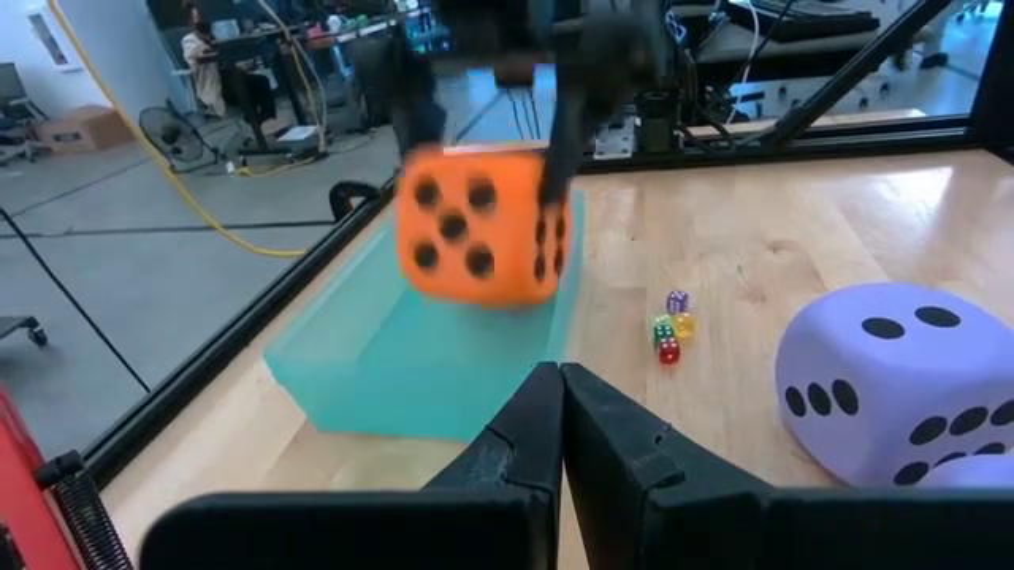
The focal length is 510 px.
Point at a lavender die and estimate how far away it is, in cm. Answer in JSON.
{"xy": [900, 380], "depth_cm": 21.4}
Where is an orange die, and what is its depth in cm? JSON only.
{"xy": [480, 225], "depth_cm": 26.6}
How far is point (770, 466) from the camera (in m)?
0.275
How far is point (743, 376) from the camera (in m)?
0.333
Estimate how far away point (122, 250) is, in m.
2.905
